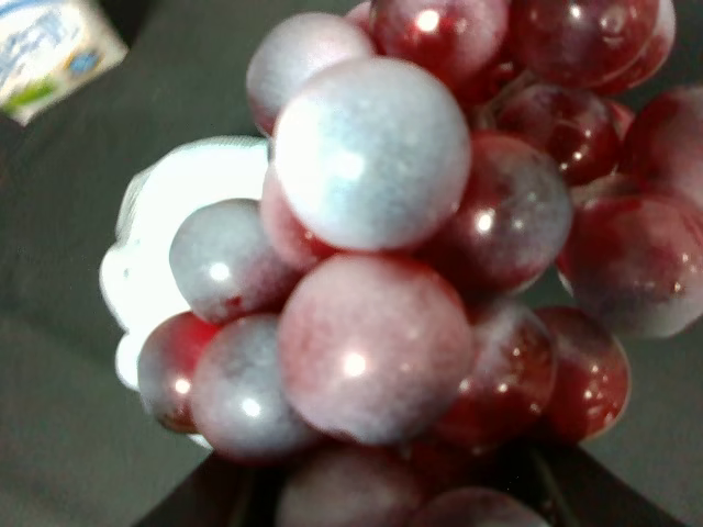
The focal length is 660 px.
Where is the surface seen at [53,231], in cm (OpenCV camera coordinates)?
(-16.1, -1.9, 35.5)

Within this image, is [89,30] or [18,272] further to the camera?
[18,272]

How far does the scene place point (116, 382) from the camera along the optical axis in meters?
0.350

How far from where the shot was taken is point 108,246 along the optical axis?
0.353 m

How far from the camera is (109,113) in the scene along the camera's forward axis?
1.164 feet

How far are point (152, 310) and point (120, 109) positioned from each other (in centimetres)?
13.5

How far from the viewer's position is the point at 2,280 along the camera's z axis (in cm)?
35.4

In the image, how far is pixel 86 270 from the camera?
1.159ft

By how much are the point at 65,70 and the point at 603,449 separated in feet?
1.091

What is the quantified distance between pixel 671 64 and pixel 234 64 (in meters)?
0.231

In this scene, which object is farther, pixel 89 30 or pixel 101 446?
pixel 101 446

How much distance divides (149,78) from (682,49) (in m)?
0.281

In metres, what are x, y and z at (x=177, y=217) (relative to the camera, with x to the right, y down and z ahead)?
(-0.073, -0.020, 0.271)

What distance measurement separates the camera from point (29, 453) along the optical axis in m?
0.348

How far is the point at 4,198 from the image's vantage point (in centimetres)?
35.6

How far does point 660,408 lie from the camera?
1.145 feet

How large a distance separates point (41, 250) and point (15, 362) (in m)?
0.060

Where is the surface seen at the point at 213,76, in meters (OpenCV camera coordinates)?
(-0.076, -0.101, 0.354)

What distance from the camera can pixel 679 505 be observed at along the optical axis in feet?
1.134

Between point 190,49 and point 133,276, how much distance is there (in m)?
0.141

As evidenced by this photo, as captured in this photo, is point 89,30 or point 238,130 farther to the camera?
point 238,130
